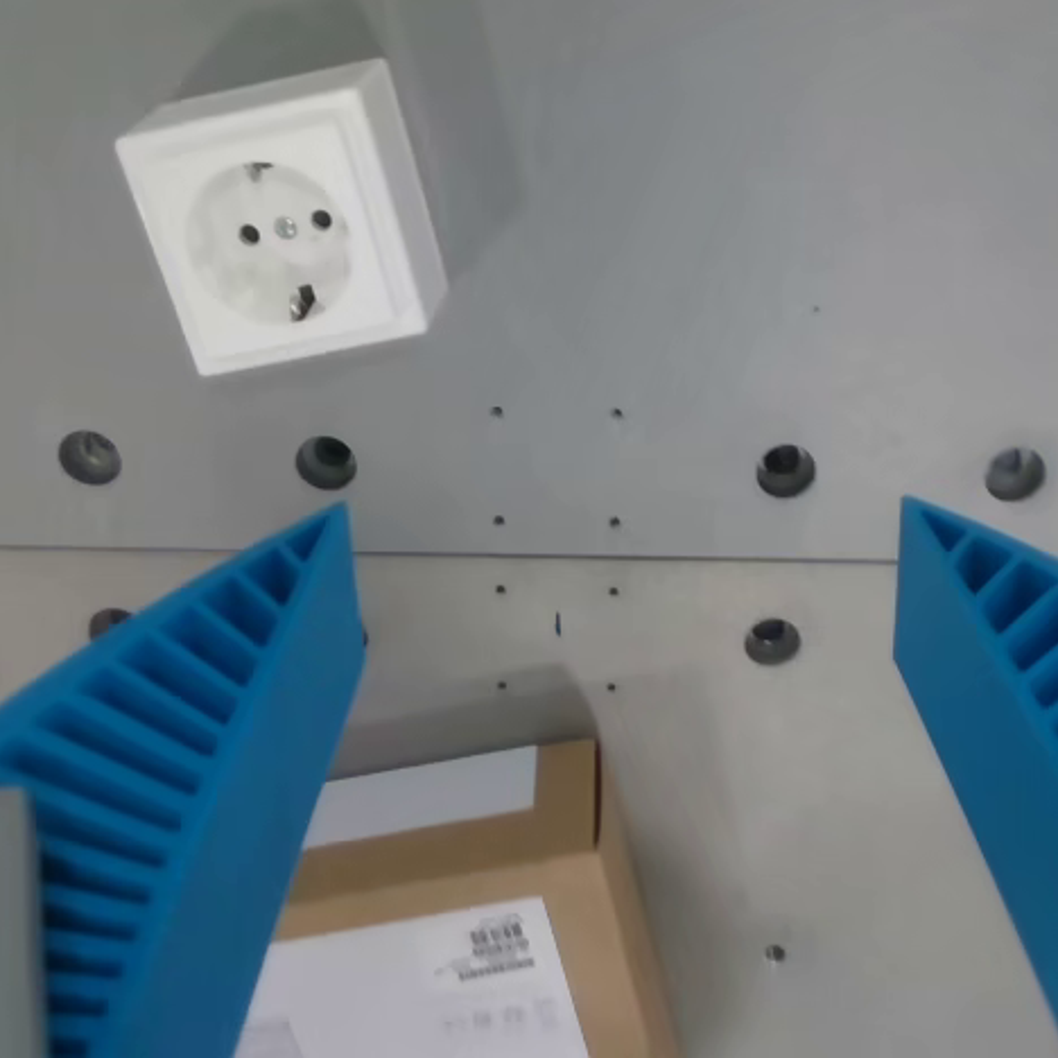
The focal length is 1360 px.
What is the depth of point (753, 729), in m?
0.461
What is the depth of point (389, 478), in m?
0.419
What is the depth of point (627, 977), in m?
0.425
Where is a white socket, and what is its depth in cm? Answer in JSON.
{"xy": [276, 188], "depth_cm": 34.3}
